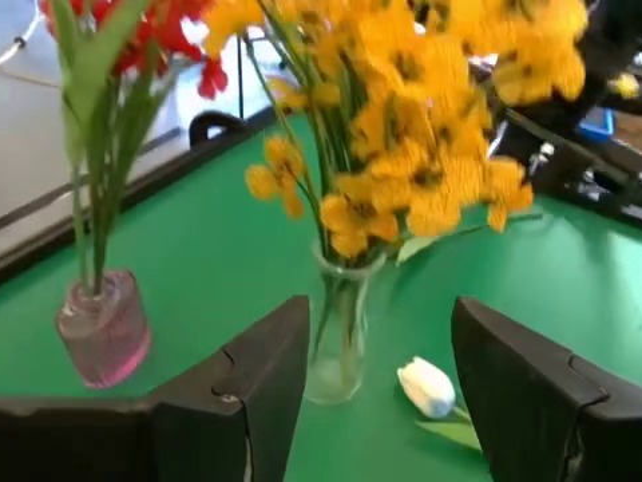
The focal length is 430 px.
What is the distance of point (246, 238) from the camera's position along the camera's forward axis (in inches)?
19.64

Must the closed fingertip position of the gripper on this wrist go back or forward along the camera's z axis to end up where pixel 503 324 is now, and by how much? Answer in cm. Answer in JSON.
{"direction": "back", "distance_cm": 2.3}

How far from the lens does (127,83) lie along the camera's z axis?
28.1cm

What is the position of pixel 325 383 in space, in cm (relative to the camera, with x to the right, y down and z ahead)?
(0.4, 11.3, 34.2)

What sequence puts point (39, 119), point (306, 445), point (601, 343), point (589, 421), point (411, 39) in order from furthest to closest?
point (39, 119) > point (601, 343) > point (306, 445) > point (411, 39) > point (589, 421)

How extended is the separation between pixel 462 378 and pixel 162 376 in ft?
1.061

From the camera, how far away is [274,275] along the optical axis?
0.461 meters

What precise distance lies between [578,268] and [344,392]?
1.147ft

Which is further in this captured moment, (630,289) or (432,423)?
(630,289)

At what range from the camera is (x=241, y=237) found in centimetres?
50.0

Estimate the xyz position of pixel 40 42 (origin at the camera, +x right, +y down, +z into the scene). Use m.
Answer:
(-2.073, -1.470, 3.247)

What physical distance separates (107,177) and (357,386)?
0.248 meters

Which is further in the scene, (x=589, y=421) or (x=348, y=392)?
(x=348, y=392)

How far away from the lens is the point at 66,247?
1.513 ft

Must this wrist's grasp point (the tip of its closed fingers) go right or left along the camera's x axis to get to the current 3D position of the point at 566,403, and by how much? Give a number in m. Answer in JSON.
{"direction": "right", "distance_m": 0.020}

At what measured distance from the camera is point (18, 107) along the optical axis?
100.49 inches

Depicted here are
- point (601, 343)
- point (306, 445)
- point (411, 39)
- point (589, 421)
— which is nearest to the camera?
point (589, 421)

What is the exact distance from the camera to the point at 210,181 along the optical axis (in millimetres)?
576

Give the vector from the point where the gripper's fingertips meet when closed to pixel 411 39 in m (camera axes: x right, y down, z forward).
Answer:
(0.019, -0.091, 0.044)

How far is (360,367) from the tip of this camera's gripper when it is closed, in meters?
0.250

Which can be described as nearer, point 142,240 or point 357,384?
point 357,384

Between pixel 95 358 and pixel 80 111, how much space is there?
175 millimetres

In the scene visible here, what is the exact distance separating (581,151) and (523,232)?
20.9 centimetres

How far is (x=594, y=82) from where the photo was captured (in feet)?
1.070

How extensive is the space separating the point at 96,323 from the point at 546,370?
31.5cm

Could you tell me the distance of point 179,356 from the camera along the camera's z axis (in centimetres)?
37.7

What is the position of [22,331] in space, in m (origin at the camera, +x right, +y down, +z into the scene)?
(-0.261, 0.079, 0.382)
